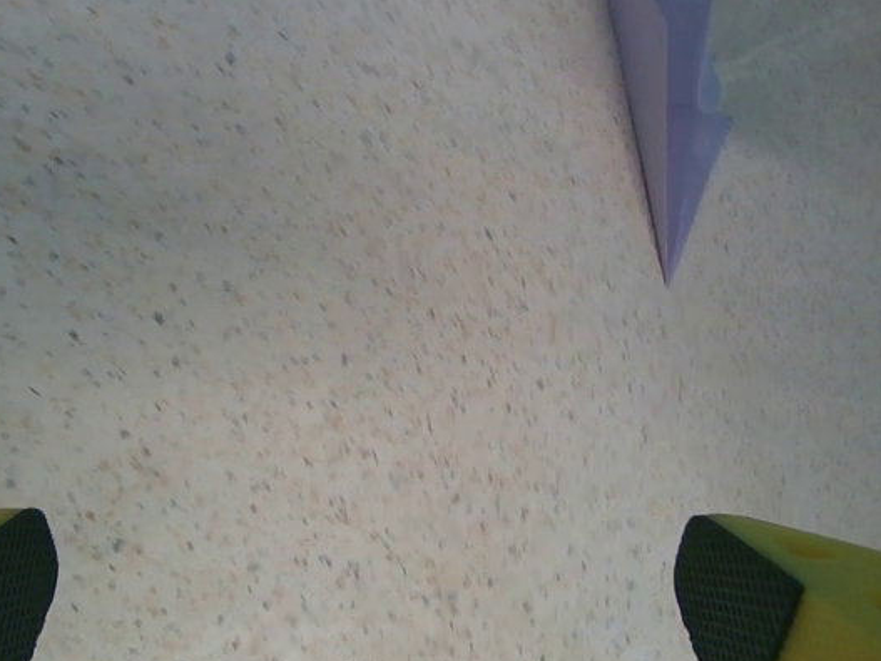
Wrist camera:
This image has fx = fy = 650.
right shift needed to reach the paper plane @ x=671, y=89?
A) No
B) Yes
B) Yes
